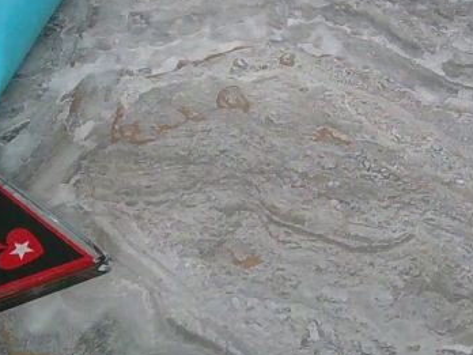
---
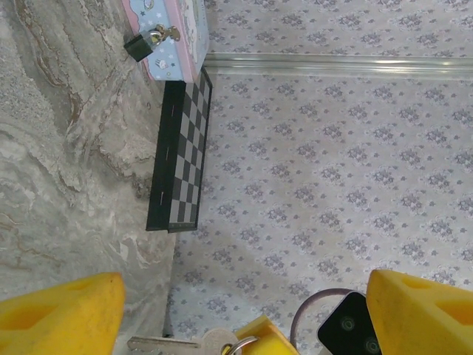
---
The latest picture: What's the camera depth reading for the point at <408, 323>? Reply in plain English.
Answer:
As far as I can tell, the point at <408, 323> is 7.2 cm from the camera.
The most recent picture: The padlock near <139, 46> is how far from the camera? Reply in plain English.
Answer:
Relative to the camera, the padlock near <139, 46> sits at a depth of 39.5 cm.
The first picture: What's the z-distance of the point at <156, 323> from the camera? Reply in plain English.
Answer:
Looking through the camera, the point at <156, 323> is about 16.0 cm away.
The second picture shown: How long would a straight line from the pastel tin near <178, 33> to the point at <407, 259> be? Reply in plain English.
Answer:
The estimated distance from the point at <407, 259> to the pastel tin near <178, 33> is 67.8 cm.
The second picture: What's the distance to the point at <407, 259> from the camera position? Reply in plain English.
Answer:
The distance from the camera to the point at <407, 259> is 67.6 cm.
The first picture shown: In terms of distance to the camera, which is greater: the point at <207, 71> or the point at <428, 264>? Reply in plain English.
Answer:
Comparing how far the point at <207, 71> and the point at <428, 264> are from the camera, the farther is the point at <207, 71>.
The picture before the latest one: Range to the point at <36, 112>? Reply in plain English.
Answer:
From where the picture was taken, the point at <36, 112> is about 21.6 cm away.
